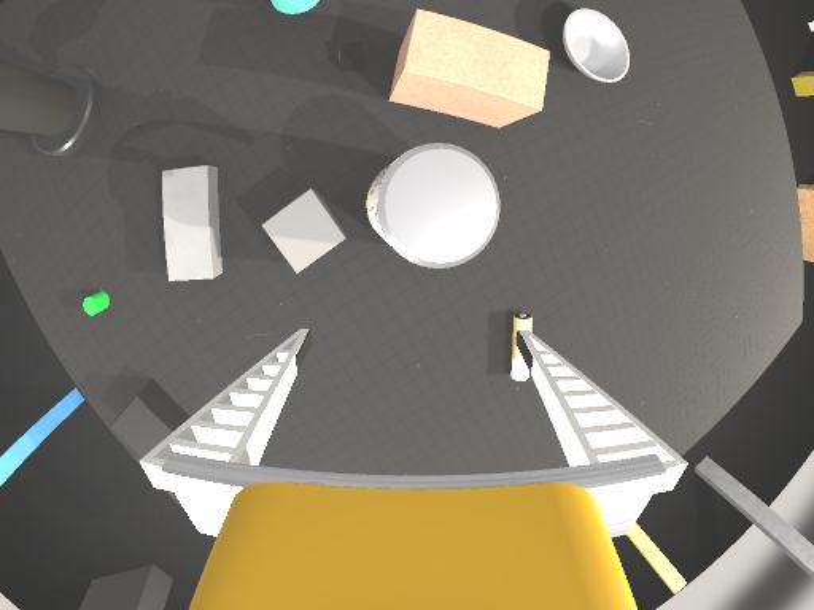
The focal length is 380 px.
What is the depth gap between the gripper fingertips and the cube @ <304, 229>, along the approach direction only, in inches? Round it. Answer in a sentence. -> The remaining forward travel before the fingers are even with the cube @ <304, 229> is 6 inches.
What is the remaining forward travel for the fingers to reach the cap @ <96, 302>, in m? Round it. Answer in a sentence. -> The fingertips would draw even with the cap @ <96, 302> after a forward move of 0.12 metres.
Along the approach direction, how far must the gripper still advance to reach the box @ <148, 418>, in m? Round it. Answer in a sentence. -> Measured along the approach axis, the fingertips are short of the box @ <148, 418> by 0.10 metres.
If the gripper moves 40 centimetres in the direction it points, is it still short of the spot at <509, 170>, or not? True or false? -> false
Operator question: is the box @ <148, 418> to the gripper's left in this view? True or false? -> true
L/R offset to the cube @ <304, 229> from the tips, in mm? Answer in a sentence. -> The left-right offset of the cube @ <304, 229> with respect to the end effector is 79 millimetres to the left.
